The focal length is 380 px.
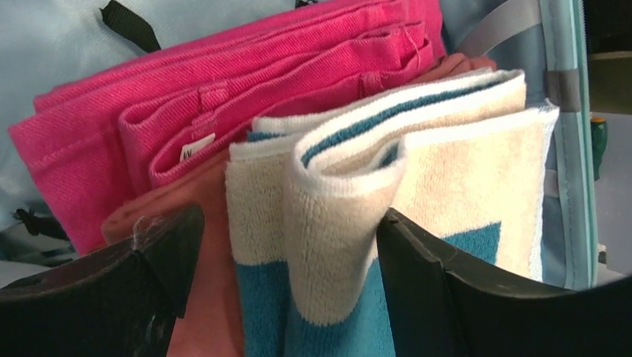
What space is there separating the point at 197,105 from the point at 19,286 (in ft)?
0.337

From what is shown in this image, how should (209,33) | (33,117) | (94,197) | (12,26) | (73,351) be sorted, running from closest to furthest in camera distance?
(73,351) → (33,117) → (94,197) → (12,26) → (209,33)

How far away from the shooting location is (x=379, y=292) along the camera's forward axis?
0.534ft

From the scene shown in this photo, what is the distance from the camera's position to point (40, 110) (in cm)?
13.8

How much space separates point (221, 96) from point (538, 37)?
0.741 feet

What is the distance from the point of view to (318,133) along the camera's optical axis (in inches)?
5.54

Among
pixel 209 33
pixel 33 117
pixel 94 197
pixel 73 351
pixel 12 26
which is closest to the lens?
pixel 73 351

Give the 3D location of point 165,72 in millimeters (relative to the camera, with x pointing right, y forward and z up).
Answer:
(-63, 158, 44)

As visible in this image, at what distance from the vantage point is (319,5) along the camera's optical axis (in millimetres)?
209

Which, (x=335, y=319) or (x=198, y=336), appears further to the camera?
(x=198, y=336)

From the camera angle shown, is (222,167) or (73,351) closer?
(73,351)

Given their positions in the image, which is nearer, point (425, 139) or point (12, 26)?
point (425, 139)

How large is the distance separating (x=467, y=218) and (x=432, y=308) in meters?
0.104

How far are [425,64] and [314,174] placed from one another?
0.133 meters

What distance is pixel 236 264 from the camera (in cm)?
16.1

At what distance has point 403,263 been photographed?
0.109 m

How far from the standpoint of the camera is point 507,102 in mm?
185

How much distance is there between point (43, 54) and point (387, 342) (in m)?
0.230

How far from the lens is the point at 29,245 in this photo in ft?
0.665

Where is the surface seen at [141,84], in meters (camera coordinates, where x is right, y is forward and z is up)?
(-0.071, 0.153, 0.039)

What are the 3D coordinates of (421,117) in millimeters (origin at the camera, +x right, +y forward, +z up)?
(45, 164, 26)

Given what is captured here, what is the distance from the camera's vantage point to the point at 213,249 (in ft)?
0.520

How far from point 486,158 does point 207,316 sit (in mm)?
144
